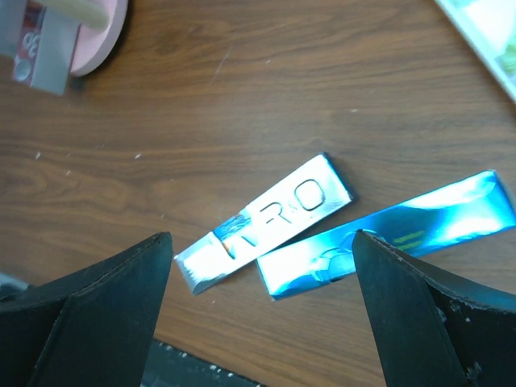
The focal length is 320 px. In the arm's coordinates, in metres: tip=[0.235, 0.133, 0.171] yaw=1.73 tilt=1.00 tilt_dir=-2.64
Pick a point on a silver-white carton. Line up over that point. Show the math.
Silver-white carton: pixel (266, 220)
Where the gripper would land: (329, 226)
Gap right in the picture ≈ -0.058 m
Gap up in the picture ≈ 0.004 m
Picture right, in the arm's axes = (cos(yaw), sin(yaw)) = (cos(1.73), sin(1.73)) = (-0.159, 0.987)
Picture up, in the arm's axes = (-sin(yaw), cos(yaw)) = (-0.987, -0.159)
Move = gap right × picture right + gap up × picture up = -0.058 × (-0.159, 0.987) + 0.004 × (-0.987, -0.159) = (0.005, -0.058) m
Target = tip + move = (0.235, 0.133) + (0.005, -0.058) = (0.240, 0.075) m
Length of the move = √(0.005² + (-0.058)²) = 0.058 m
Already lined up (within 0.02 m)? 0.058 ≥ 0.02, so no
